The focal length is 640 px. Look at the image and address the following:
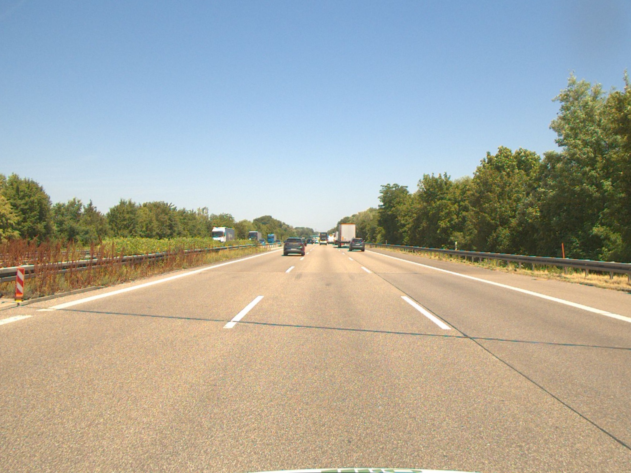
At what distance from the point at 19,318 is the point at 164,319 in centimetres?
261

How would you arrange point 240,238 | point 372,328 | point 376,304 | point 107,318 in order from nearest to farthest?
point 372,328 < point 107,318 < point 376,304 < point 240,238

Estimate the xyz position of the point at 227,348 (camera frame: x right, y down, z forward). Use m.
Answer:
(-1.20, 1.45, 8.71)

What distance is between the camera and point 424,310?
13.0 m

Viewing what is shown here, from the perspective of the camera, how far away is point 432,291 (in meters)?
17.7

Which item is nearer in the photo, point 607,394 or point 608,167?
point 607,394

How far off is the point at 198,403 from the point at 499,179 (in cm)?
4611

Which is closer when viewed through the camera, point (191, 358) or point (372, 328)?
point (191, 358)

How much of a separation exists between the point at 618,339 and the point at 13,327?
9559mm

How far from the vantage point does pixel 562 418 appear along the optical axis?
5.40 metres

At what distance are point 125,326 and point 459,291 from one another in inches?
393

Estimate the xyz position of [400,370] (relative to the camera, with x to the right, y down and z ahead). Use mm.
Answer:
(972, 1467, 7290)

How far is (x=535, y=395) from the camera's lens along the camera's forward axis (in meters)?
6.22

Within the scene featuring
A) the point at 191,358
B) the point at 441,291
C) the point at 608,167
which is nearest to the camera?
the point at 191,358

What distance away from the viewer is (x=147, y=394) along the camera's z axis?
6.11 m

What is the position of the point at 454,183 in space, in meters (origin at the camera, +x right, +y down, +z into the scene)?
(17.10, -6.14, 77.43)

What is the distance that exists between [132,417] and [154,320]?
6.05 meters

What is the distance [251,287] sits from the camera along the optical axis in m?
19.1

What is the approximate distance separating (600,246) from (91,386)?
29379mm

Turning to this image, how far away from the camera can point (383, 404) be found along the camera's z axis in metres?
5.81

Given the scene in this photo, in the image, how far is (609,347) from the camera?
8835mm

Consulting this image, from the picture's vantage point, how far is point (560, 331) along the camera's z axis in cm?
1025

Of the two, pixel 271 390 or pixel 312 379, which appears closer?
pixel 271 390
